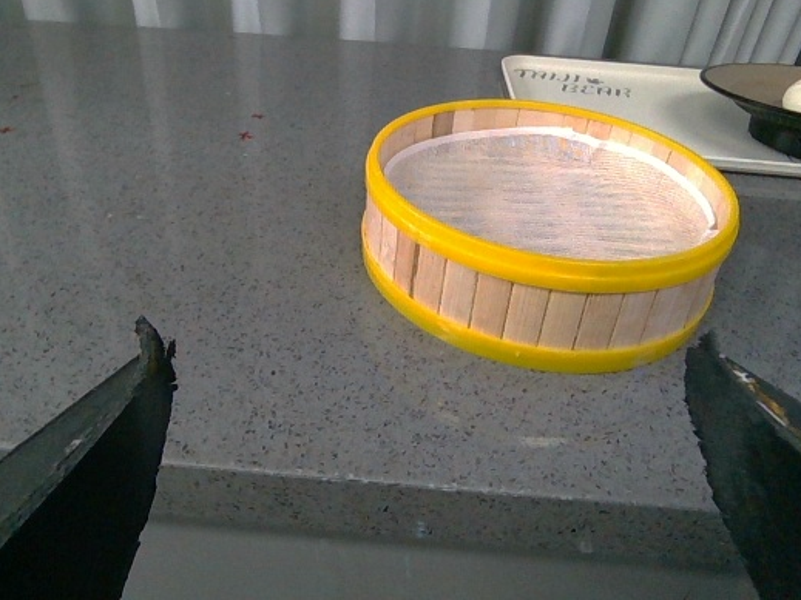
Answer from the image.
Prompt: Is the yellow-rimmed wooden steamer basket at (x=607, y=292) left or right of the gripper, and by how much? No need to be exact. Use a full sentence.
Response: Measured left/right from the fingertips, the yellow-rimmed wooden steamer basket sits 103 millimetres to the right.

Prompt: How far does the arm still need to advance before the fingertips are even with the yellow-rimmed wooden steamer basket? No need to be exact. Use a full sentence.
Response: The approach depth from the fingertips to the yellow-rimmed wooden steamer basket is about 158 millimetres.

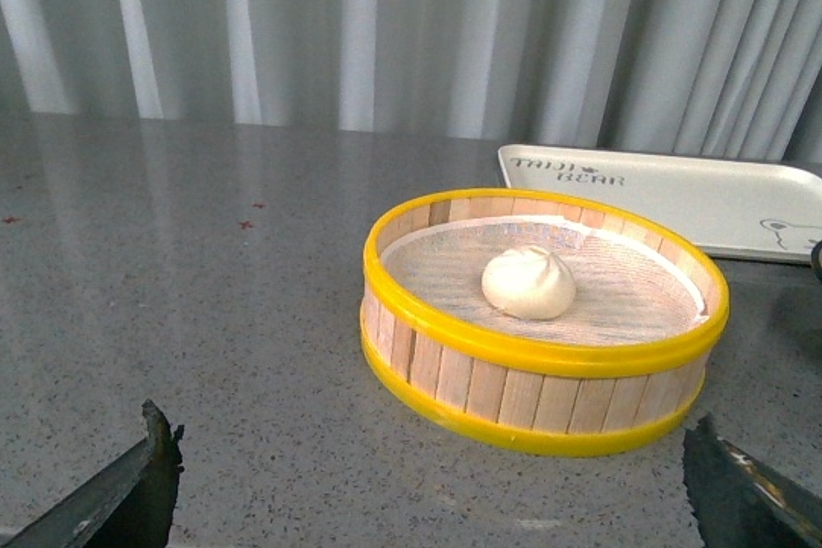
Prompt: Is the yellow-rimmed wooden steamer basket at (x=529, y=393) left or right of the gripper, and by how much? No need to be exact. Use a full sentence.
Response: Measured left/right from the fingertips, the yellow-rimmed wooden steamer basket sits 69 millimetres to the right.

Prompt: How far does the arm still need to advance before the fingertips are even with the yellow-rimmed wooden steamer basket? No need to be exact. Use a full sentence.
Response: The approach depth from the fingertips to the yellow-rimmed wooden steamer basket is about 163 millimetres.

